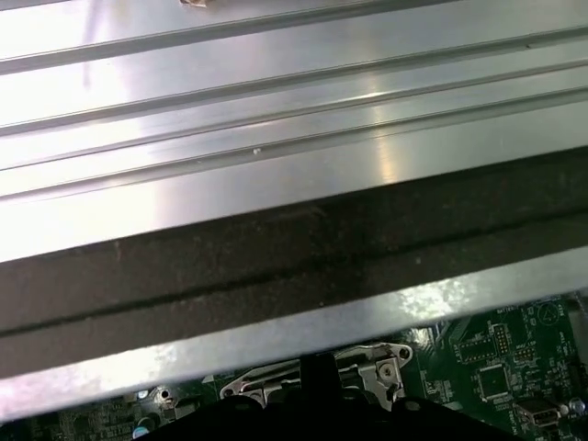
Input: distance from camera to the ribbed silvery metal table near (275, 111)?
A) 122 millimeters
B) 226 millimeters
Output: B
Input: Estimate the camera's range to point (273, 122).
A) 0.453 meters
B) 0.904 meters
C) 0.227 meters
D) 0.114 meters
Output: C
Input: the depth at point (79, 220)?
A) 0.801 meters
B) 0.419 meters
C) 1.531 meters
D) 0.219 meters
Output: D
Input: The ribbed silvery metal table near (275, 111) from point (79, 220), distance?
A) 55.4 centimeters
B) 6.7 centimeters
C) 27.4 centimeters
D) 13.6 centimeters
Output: D
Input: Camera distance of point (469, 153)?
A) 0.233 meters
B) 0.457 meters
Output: A
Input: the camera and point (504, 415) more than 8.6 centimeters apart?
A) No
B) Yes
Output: B
